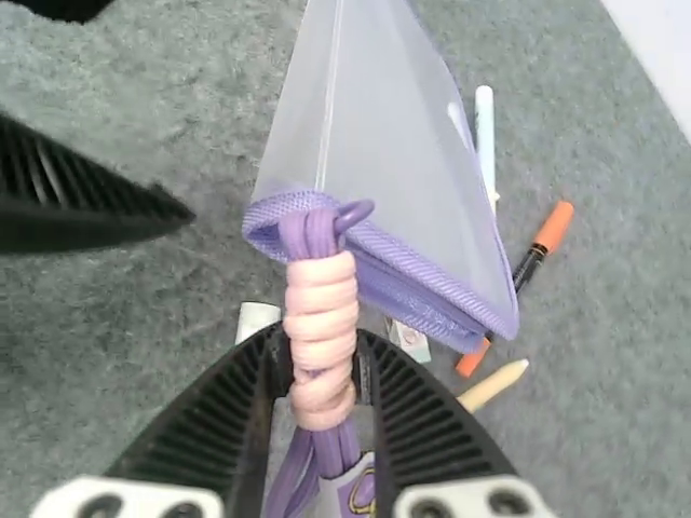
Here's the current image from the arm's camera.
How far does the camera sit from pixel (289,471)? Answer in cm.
12.4 centimeters
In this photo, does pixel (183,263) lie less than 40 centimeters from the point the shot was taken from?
yes
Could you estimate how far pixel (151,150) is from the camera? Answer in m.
0.256 meters
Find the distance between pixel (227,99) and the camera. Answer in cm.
27.5 centimeters
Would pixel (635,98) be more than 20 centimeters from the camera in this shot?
yes
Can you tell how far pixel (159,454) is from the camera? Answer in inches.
3.2 inches
